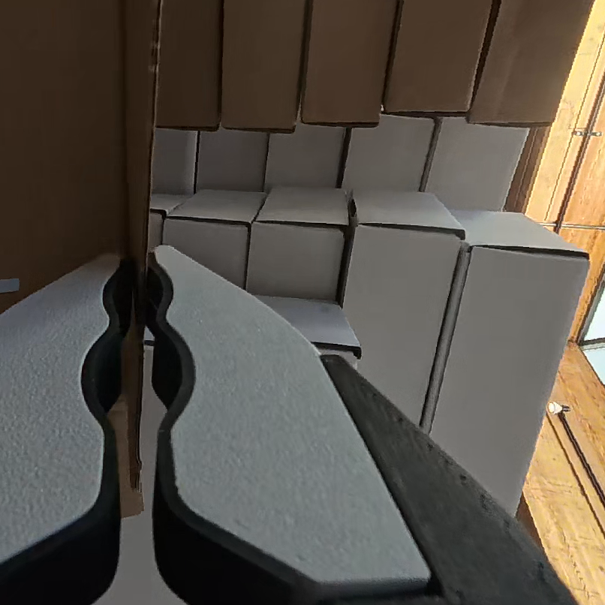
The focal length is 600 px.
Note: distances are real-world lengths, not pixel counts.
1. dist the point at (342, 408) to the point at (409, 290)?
approx. 26.4cm
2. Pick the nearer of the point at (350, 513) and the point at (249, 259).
the point at (350, 513)
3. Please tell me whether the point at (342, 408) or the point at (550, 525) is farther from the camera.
the point at (550, 525)
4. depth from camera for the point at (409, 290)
approx. 34.9cm
